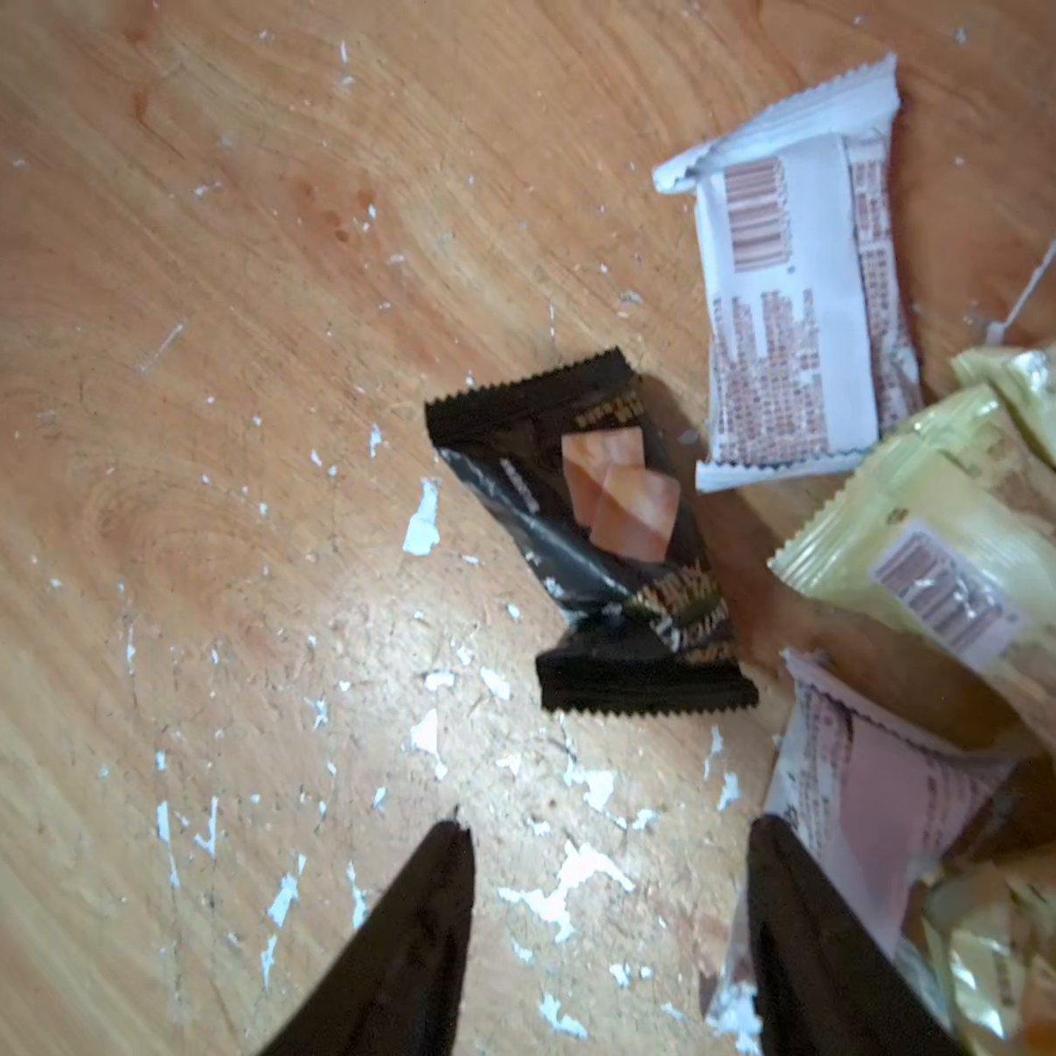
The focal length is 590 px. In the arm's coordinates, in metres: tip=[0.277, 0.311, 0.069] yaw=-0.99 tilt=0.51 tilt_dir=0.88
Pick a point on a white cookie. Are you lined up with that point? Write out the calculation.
White cookie: pixel (868, 795)
Going straight down, the gripper lands at: (646, 739)
Gap right in the picture ≈ 0.046 m
Gap up in the picture ≈ 0.001 m
Picture right, in the arm's axes = (cos(yaw), sin(yaw)) = (cos(-0.99), sin(-0.99)) = (0.549, -0.836)
Picture up, in the arm's axes = (-sin(yaw), cos(yaw)) = (0.836, 0.549)
Move = gap right × picture right + gap up × picture up = 0.046 × (0.549, -0.836) + 0.001 × (0.836, 0.549) = (0.026, -0.038) m
Goal = tip + move = (0.277, 0.311) + (0.026, -0.038) = (0.303, 0.273) m
Length of the move = √(0.026² + (-0.038)²) = 0.046 m
Lined up (within 0.02 m)? 0.046 ≥ 0.02, so no
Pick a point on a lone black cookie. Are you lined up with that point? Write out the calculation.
Lone black cookie: pixel (603, 549)
Going straight down, the gripper lands at: (646, 739)
Gap right in the picture ≈ -0.005 m
Gap up in the picture ≈ 0.045 m
Picture right, in the arm's axes = (cos(yaw), sin(yaw)) = (cos(-0.99), sin(-0.99)) = (0.549, -0.836)
Picture up, in the arm's axes = (-sin(yaw), cos(yaw)) = (0.836, 0.549)
Move = gap right × picture right + gap up × picture up = -0.005 × (0.549, -0.836) + 0.045 × (0.836, 0.549) = (0.035, 0.029) m
Goal = tip + move = (0.277, 0.311) + (0.035, 0.029) = (0.312, 0.340) m
Length of the move = √(0.035² + 0.029²) = 0.045 m
Lined up (within 0.02 m)? 0.045 ≥ 0.02, so no
